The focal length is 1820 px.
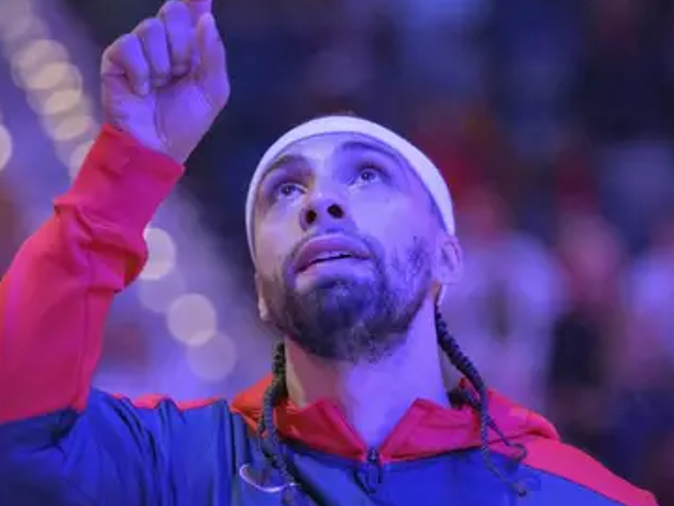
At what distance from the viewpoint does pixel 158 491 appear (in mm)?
2730

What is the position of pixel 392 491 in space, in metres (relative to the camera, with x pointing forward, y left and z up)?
(2.77, -0.08, -0.36)

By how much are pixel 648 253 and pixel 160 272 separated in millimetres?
2193

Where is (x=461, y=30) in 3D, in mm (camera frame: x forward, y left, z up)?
(9476, -647, 1153)

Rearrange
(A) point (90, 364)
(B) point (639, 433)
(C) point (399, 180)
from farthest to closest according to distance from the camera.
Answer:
1. (B) point (639, 433)
2. (C) point (399, 180)
3. (A) point (90, 364)

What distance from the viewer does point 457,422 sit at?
113 inches

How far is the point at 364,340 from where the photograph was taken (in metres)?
2.80

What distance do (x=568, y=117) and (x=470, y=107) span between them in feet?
1.69

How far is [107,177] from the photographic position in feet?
8.39

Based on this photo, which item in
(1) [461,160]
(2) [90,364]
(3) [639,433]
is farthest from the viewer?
(1) [461,160]

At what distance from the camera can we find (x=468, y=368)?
9.86ft

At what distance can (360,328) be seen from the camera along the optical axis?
2773 millimetres

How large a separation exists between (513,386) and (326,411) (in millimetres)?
4566

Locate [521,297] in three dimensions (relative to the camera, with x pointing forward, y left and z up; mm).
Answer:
(7739, -786, -187)

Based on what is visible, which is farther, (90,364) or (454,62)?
(454,62)

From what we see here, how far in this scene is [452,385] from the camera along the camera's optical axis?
3161mm

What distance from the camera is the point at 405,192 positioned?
2.96 metres

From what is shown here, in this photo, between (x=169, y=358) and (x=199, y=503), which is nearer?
(x=199, y=503)

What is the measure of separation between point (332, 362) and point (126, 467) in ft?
1.23

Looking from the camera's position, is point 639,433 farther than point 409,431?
Yes

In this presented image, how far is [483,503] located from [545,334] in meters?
4.95

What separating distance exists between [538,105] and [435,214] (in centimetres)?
617

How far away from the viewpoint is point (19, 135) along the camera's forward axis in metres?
8.77
